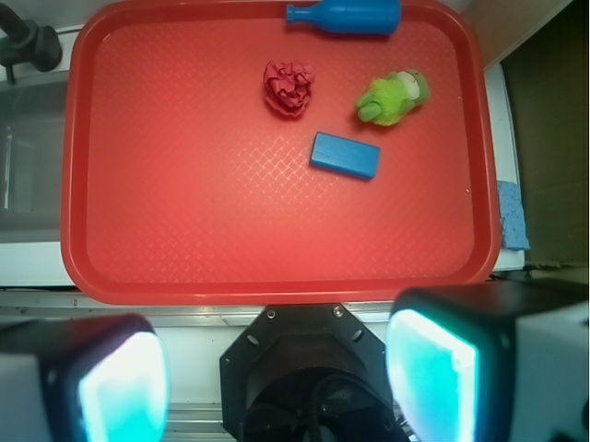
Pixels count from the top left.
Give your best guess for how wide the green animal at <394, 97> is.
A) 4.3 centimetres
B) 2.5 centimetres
A

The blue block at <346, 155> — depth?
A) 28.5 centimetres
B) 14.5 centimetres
A

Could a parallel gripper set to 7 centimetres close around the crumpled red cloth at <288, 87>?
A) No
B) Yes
B

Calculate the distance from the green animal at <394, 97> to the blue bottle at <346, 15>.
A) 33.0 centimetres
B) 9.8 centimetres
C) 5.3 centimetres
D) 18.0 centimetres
B

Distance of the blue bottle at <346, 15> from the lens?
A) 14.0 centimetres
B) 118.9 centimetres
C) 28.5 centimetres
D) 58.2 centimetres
C

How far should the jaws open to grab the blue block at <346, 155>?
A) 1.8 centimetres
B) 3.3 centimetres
B

